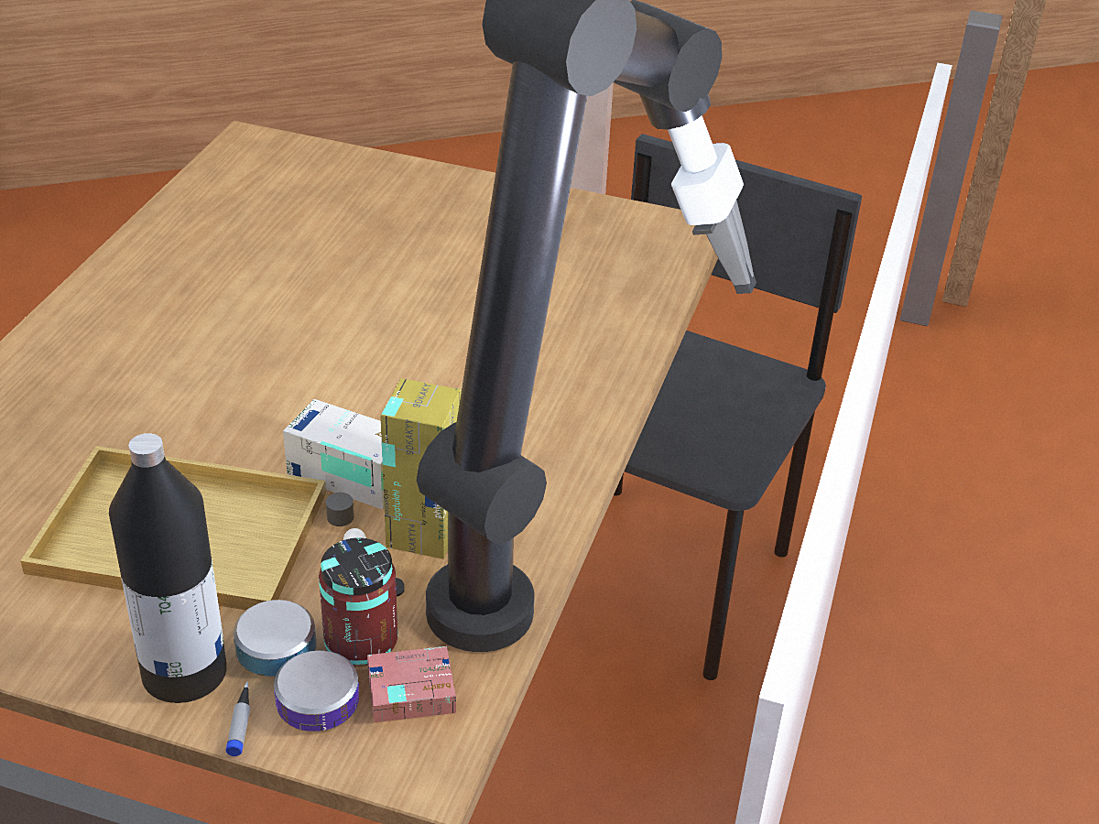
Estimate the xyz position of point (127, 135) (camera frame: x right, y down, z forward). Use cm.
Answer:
(-115.7, -76.0, 411.1)

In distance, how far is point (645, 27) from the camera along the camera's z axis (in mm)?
1423

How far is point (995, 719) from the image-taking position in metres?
2.778

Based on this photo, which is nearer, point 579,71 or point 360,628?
point 579,71

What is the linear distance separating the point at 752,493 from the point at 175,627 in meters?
1.295

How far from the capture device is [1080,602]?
302.2 cm

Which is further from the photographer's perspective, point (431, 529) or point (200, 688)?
point (431, 529)

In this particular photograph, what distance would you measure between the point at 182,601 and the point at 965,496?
2.204 meters

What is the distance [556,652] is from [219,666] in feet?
4.520

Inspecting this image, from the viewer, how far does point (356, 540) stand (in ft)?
5.130

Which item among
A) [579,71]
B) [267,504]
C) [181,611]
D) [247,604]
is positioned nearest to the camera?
[579,71]

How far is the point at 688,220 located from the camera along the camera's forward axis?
1682 mm

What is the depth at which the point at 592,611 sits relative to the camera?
2.952 metres

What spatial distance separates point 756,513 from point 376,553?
175.8 centimetres

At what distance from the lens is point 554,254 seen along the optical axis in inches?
54.42

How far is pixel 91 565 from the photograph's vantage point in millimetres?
1684

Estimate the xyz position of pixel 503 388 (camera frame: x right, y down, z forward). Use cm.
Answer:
(-4.4, -2.2, 143.5)
